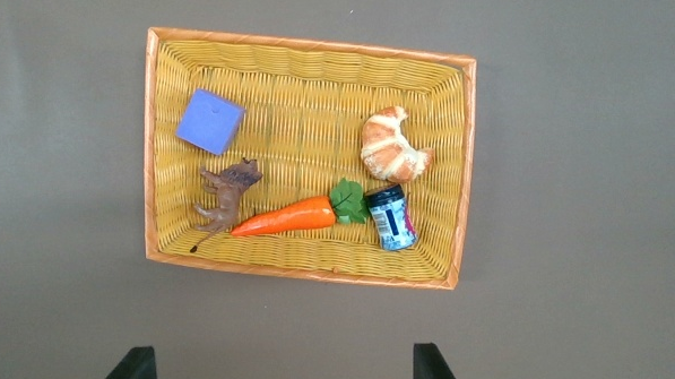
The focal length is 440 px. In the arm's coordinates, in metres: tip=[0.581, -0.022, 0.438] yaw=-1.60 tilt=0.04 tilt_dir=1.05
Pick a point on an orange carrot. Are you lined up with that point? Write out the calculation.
Orange carrot: at (311, 213)
Going straight down, the gripper lands at: (316, 208)
Gap right in the picture: about -0.007 m
Gap up in the picture: about -0.006 m
Picture right, in the arm's axes = (cos(yaw), sin(yaw)) = (cos(-1.60), sin(-1.60)) = (-0.029, -1.000)
Picture up, in the arm's axes = (-sin(yaw), cos(yaw)) = (1.000, -0.029)
Move = gap right * picture right + gap up * picture up = -0.007 * (-0.029, -1.000) + (-0.006) * (1.000, -0.029) = (-0.006, 0.007) m
New position = tip + move = (0.581, -0.022) + (-0.006, 0.007) = (0.575, -0.015) m
Distance to move = sqrt((-0.006)^2 + 0.007^2) = 0.009 m
Lined up (within 0.02 m)? 0.009 < 0.02, so yes
